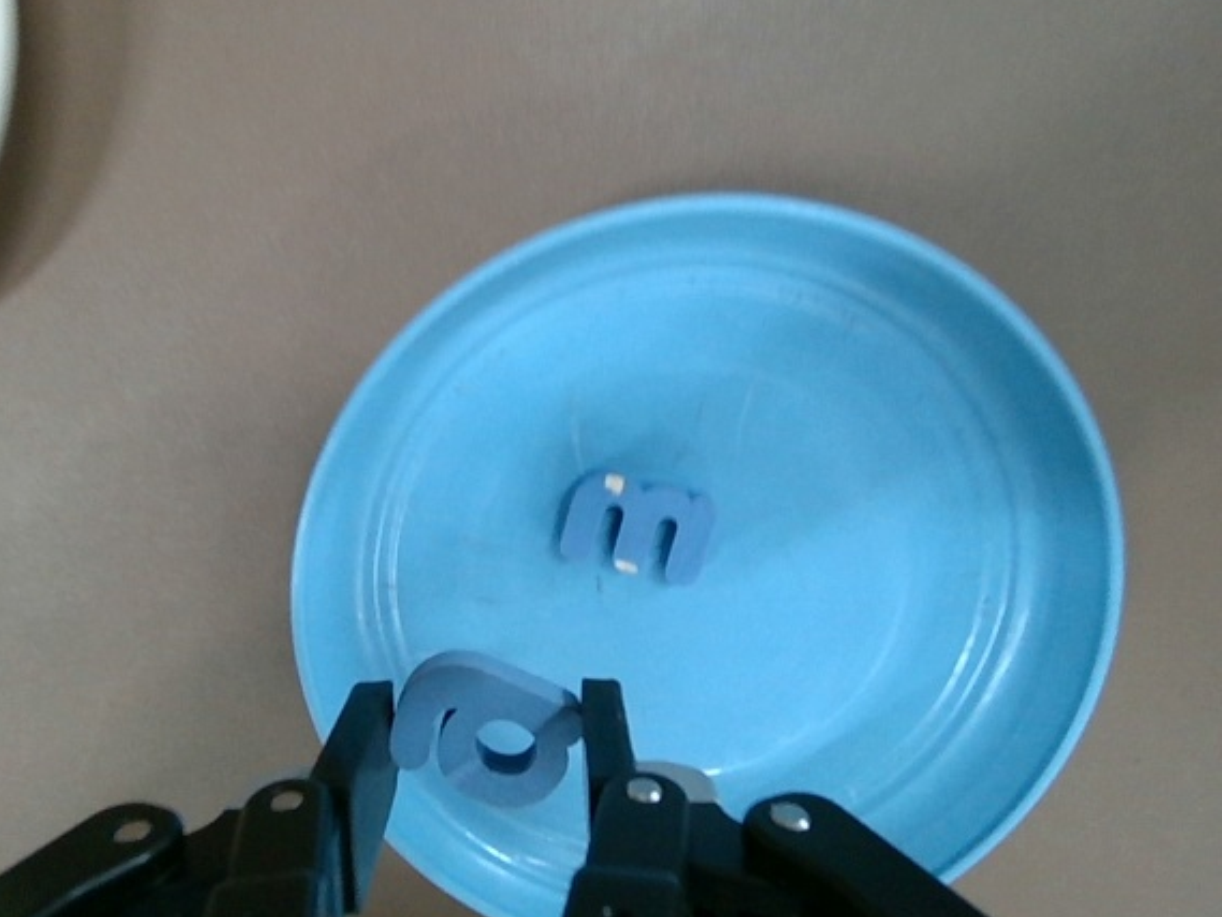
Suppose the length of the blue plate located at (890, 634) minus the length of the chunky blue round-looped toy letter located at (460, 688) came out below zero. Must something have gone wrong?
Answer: Yes
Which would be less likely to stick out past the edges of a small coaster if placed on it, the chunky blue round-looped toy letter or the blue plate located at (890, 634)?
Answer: The chunky blue round-looped toy letter
